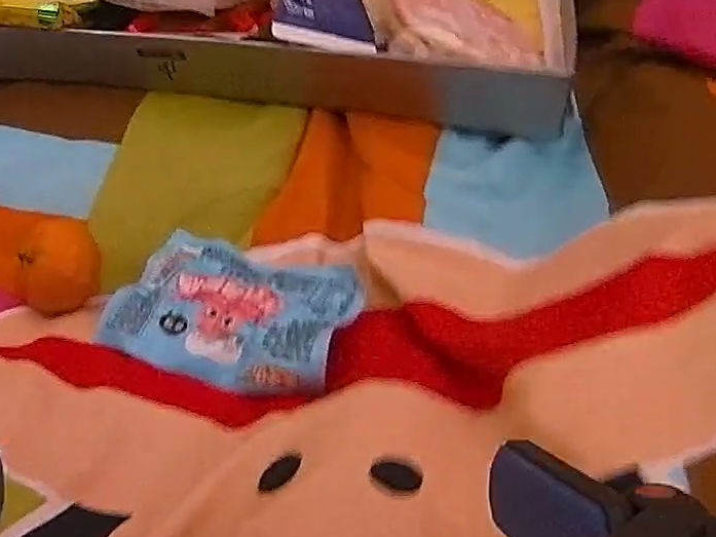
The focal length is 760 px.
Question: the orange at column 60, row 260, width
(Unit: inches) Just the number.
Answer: 1.2

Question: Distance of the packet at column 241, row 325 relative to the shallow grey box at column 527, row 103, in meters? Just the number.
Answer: 0.150

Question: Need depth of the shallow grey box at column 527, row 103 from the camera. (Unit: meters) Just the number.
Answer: 0.295

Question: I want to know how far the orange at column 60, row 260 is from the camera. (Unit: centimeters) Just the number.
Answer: 27.9

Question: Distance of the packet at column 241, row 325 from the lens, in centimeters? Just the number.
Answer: 25.9

